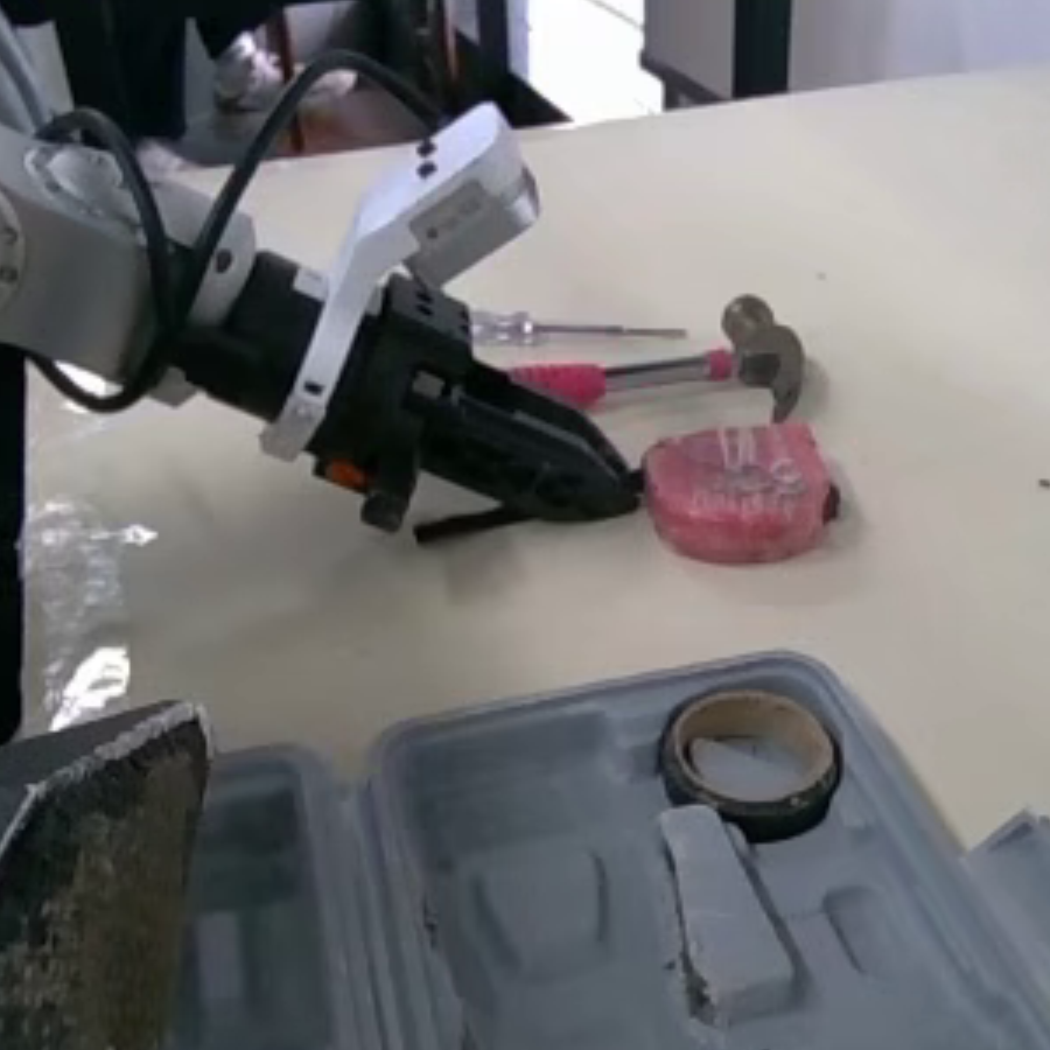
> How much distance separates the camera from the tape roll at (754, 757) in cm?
33.4
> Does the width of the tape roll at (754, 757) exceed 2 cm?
Yep
